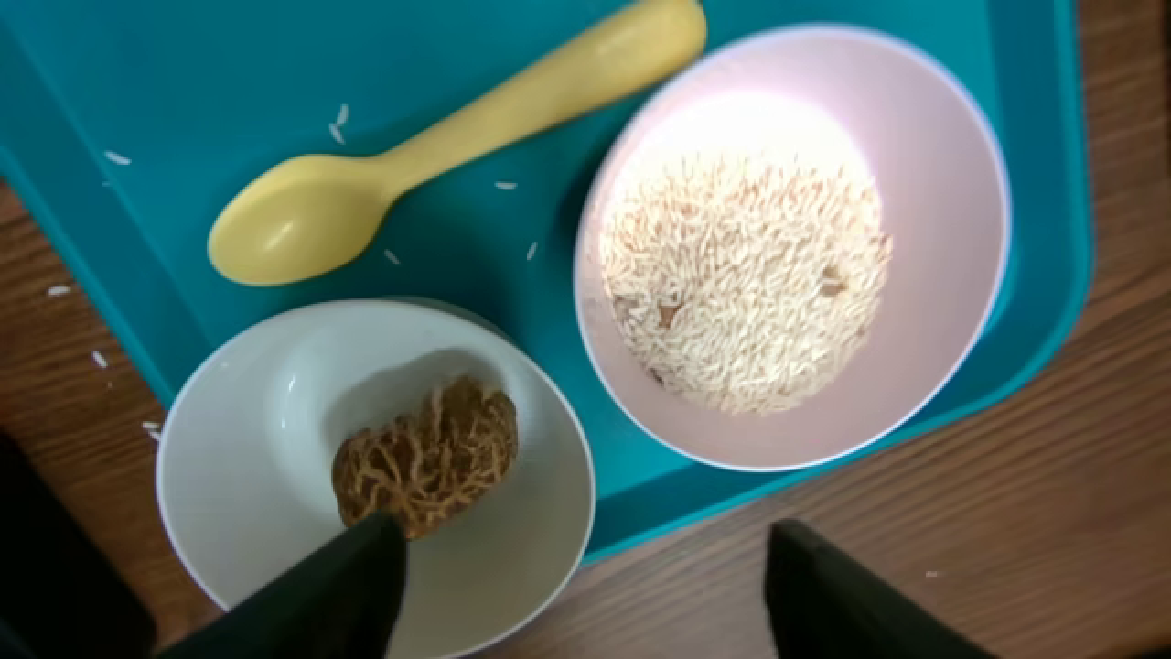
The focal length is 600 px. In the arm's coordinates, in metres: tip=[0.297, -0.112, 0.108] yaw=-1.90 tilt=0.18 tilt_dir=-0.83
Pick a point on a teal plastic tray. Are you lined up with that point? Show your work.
Teal plastic tray: pixel (202, 88)
Where the gripper would land: (556, 333)
Gap right in the picture ≈ -0.102 m
Gap up in the picture ≈ 0.075 m
Picture right, in the arm's axes = (cos(yaw), sin(yaw)) = (cos(-1.90), sin(-1.90)) = (-0.323, -0.946)
Picture up, in the arm's axes = (-sin(yaw), cos(yaw)) = (0.946, -0.323)
Move = gap right × picture right + gap up × picture up = -0.102 × (-0.323, -0.946) + 0.075 × (0.946, -0.323) = (0.104, 0.072) m
New position = tip + move = (0.297, -0.112) + (0.104, 0.072) = (0.401, -0.040) m
Distance to move = √(0.104² + 0.072²) = 0.126 m
Lined up (within 0.02 m)? 0.126 ≥ 0.02, so no
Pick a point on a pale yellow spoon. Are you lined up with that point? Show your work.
Pale yellow spoon: pixel (299, 222)
Where the gripper would land: (556, 333)
Gap right in the picture ≈ -0.072 m
Gap up in the picture ≈ 0.039 m
Picture right, in the arm's axes = (cos(yaw), sin(yaw)) = (cos(-1.90), sin(-1.90)) = (-0.323, -0.946)
Picture up, in the arm's axes = (-sin(yaw), cos(yaw)) = (0.946, -0.323)
Move = gap right × picture right + gap up × picture up = -0.072 × (-0.323, -0.946) + 0.039 × (0.946, -0.323) = (0.060, 0.056) m
New position = tip + move = (0.297, -0.112) + (0.060, 0.056) = (0.357, -0.056) m
Distance to move = √(0.060² + 0.056²) = 0.082 m
Lined up (within 0.02 m)? 0.082 ≥ 0.02, so no
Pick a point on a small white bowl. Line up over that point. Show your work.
Small white bowl: pixel (831, 85)
Where the gripper would land: (556, 333)
Gap right in the picture ≈ 0.072 m
Gap up in the picture ≈ 0.077 m
Picture right, in the arm's axes = (cos(yaw), sin(yaw)) = (cos(-1.90), sin(-1.90)) = (-0.323, -0.946)
Picture up, in the arm's axes = (-sin(yaw), cos(yaw)) = (0.946, -0.323)
Move = gap right × picture right + gap up × picture up = 0.072 × (-0.323, -0.946) + 0.077 × (0.946, -0.323) = (0.050, -0.093) m
New position = tip + move = (0.297, -0.112) + (0.050, -0.093) = (0.347, -0.205) m
Distance to move = √(0.050² + (-0.093)²) = 0.106 m
Lined up before moving (within 0.02 m)? 0.106 ≥ 0.02, so no
